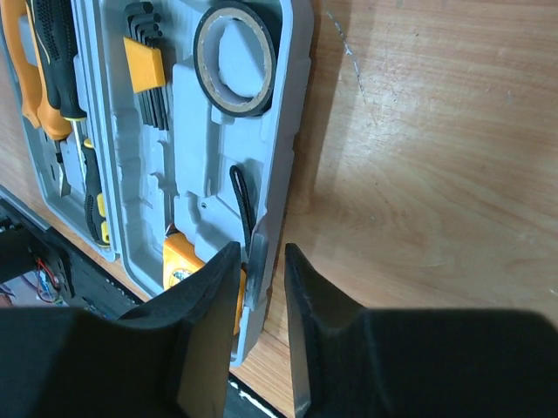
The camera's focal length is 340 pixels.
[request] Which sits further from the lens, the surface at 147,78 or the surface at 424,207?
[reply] the surface at 147,78
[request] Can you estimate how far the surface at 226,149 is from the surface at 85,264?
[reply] approximately 0.301 m
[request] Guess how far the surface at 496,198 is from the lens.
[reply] approximately 0.109 m
